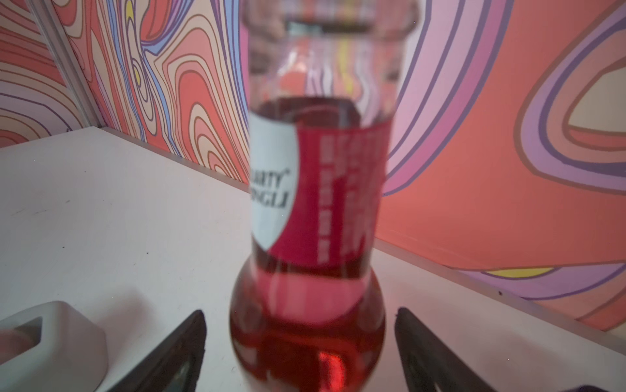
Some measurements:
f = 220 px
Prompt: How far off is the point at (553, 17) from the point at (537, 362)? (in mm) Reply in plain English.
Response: distance from the point at (537, 362) to the point at (553, 17) is roughly 254 mm

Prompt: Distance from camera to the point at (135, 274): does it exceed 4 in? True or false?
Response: True

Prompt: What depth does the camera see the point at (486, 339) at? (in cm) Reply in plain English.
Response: The depth of the point at (486, 339) is 20.0 cm.

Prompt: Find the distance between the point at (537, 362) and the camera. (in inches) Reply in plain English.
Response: From the lens, the point at (537, 362) is about 7.4 in away.

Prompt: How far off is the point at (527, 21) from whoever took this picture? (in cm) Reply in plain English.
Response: Measured from the camera, the point at (527, 21) is 16.5 cm away.

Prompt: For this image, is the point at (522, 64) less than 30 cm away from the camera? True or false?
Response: True

